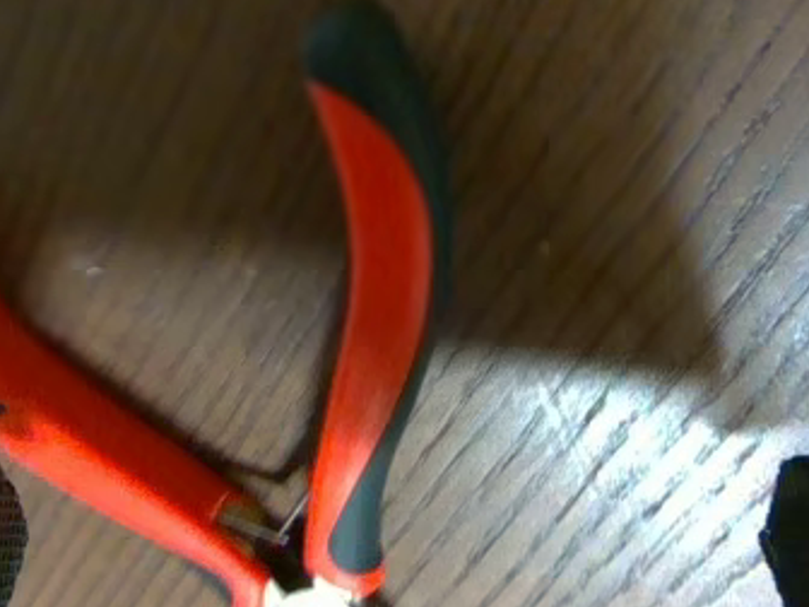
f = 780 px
Query: At what distance from the camera does the red pliers near (66, 429) appear?
Result: 0.111 meters
Query: Sideways and up-down adjustment to point the claw at the red pliers near (66, 429)?
Result: Left by 0.046 meters, then up by 0.000 meters
